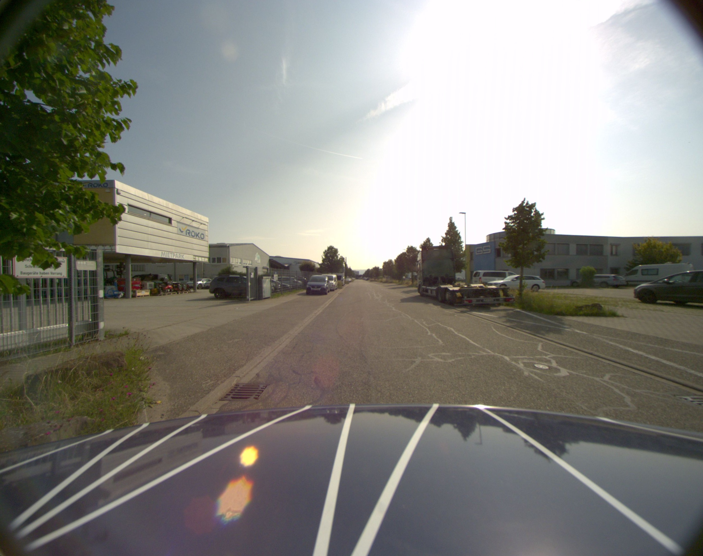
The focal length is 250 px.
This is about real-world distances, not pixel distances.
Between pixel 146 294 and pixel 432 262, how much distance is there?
22.1m

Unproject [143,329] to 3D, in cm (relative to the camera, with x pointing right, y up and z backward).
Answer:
(-665, -154, -784)

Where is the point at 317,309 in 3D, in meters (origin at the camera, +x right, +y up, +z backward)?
(-1.87, -1.50, -13.10)

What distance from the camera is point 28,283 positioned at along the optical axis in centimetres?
162

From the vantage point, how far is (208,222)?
26.0 metres

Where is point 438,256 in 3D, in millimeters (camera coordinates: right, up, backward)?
(6489, 1823, -18618)

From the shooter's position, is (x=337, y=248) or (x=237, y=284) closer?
(x=237, y=284)

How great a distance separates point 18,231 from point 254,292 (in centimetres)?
1413

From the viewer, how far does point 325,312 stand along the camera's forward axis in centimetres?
1213

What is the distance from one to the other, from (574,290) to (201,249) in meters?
36.7

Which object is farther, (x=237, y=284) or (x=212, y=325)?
(x=237, y=284)

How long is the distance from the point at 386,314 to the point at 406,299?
23.8 feet

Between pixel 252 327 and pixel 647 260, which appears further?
pixel 647 260

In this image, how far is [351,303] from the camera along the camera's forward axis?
1582cm

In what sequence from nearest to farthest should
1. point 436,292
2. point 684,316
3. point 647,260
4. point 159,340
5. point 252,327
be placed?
point 159,340 < point 252,327 < point 684,316 < point 436,292 < point 647,260

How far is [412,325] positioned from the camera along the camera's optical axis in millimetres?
8487

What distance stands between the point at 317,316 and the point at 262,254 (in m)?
52.7

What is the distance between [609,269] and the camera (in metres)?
34.9

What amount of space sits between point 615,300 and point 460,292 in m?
11.3

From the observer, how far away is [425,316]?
33.9ft

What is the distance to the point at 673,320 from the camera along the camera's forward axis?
27.2ft

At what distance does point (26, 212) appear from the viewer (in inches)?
65.3

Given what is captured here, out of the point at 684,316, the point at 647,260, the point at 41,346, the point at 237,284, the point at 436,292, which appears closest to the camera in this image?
the point at 41,346
